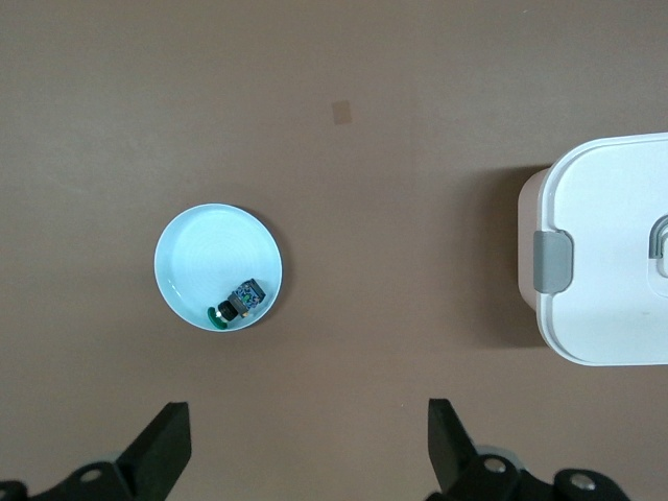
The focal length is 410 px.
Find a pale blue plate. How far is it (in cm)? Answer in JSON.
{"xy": [192, 251], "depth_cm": 58.5}
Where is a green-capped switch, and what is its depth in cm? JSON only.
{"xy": [239, 304], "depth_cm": 56.5}
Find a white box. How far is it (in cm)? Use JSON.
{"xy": [612, 261], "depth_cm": 40.7}
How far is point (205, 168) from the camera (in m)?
0.568
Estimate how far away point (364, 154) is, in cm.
55.1
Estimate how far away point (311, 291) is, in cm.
58.7
